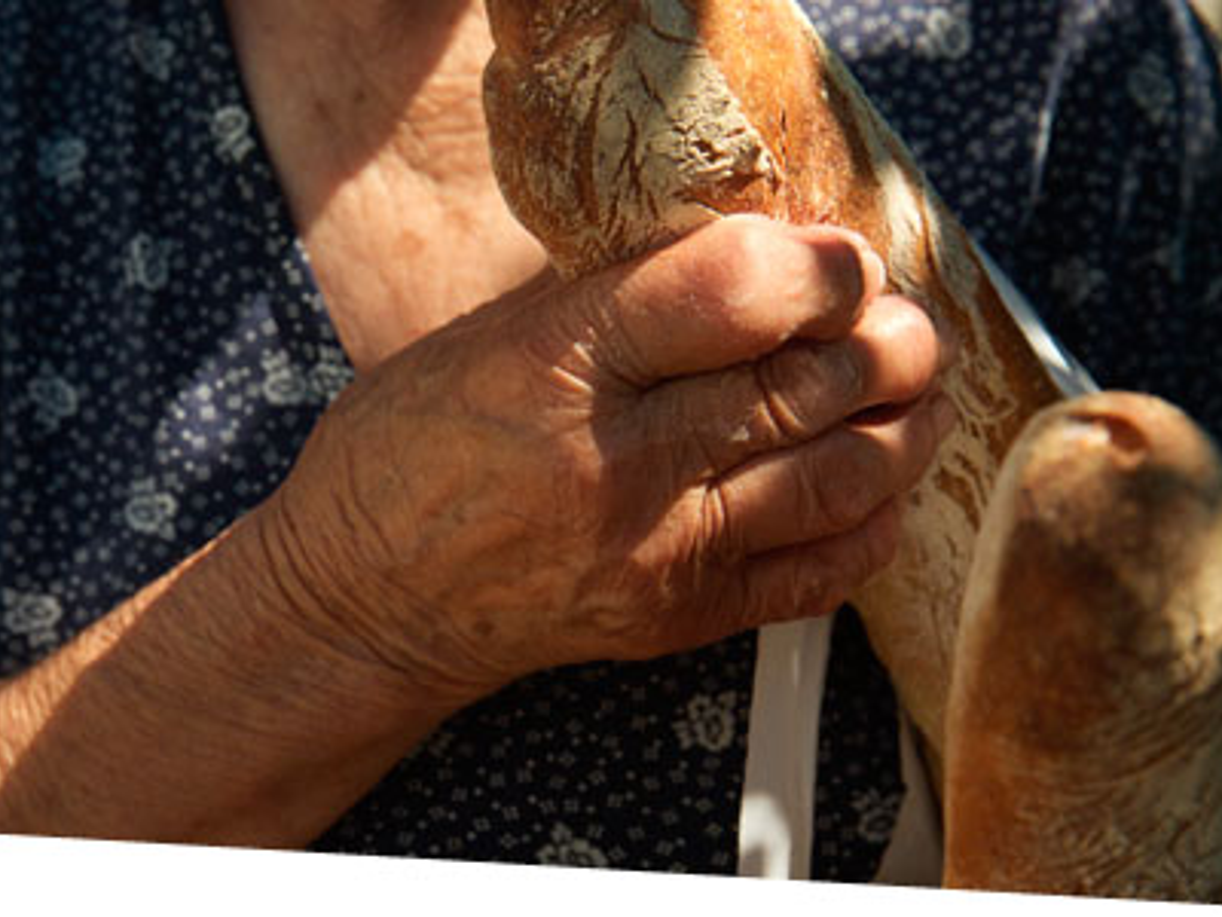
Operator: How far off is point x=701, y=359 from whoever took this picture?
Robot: about 611 millimeters
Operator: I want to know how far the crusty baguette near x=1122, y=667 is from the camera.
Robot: about 508 millimeters
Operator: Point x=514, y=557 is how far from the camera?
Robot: about 650 millimeters
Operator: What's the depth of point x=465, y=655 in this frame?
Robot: about 682 millimeters
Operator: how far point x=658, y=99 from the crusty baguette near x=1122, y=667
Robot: about 173 millimeters
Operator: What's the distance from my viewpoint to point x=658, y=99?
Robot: about 604 millimeters
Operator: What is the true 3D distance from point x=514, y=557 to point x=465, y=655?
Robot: about 43 millimeters
